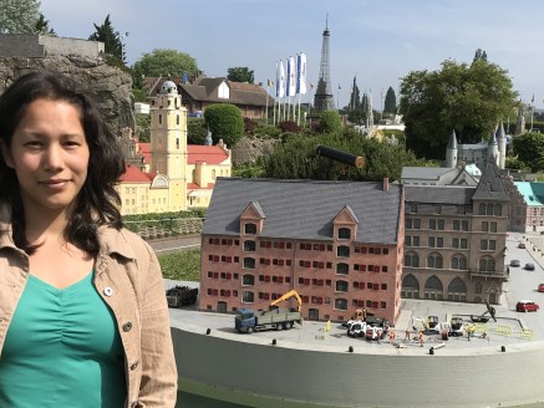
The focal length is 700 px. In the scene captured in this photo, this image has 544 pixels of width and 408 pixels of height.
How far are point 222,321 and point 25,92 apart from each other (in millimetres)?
23162

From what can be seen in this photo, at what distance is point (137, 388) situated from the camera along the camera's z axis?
288 cm

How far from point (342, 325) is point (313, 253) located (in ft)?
9.71

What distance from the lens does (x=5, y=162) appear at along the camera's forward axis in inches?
118

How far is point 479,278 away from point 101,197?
91.5 feet

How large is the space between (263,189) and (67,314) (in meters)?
25.1

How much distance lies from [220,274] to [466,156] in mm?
51967

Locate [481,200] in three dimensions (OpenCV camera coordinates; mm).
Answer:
(8721, -111, 29383)

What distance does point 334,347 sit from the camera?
2215cm

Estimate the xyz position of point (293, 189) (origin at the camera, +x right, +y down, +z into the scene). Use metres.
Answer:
(0.83, -0.54, 27.62)

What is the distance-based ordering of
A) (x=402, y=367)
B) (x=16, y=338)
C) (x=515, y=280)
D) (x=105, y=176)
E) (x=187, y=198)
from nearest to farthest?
(x=16, y=338) → (x=105, y=176) → (x=402, y=367) → (x=515, y=280) → (x=187, y=198)

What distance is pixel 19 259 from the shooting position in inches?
109

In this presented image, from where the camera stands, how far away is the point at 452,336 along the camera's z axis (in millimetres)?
23628

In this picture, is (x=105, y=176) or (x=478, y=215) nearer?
(x=105, y=176)

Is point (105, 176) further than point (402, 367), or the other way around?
point (402, 367)

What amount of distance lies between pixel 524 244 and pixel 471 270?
20.1 meters

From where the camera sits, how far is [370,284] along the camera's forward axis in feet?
84.5

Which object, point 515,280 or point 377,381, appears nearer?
point 377,381

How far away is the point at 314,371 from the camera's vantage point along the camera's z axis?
2176 centimetres

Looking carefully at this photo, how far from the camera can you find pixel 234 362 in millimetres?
22865

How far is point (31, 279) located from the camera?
277cm

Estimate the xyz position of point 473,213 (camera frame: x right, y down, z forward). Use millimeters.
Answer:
(8495, 411, 29644)

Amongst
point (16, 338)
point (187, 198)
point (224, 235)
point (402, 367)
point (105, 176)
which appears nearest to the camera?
point (16, 338)
